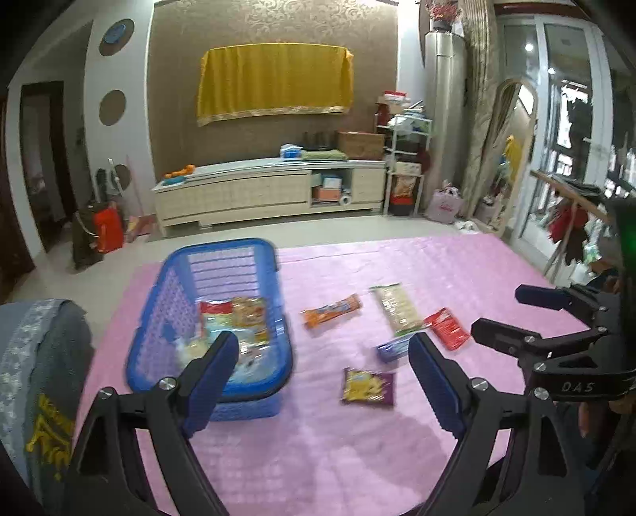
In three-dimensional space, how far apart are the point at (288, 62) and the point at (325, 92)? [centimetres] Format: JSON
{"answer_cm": 37}
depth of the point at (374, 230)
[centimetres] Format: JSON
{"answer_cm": 164}
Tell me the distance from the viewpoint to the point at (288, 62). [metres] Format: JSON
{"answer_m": 1.27}
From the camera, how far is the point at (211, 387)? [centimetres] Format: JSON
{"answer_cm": 8}
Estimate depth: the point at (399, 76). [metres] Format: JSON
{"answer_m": 1.52}
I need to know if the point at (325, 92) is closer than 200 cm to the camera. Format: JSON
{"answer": true}
